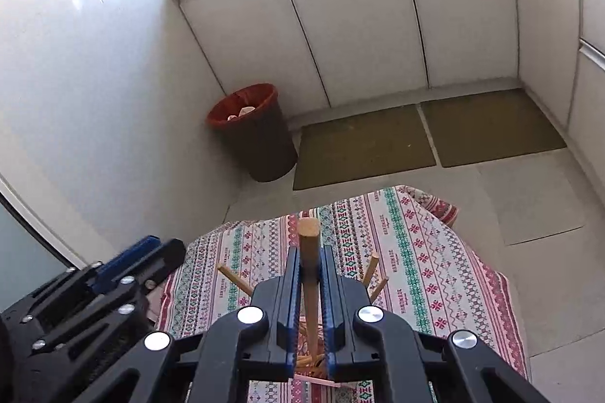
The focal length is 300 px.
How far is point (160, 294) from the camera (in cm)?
55.3
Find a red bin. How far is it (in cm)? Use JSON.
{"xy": [257, 137], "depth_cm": 98.1}
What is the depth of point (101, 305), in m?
0.099
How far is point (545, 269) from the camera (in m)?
0.546
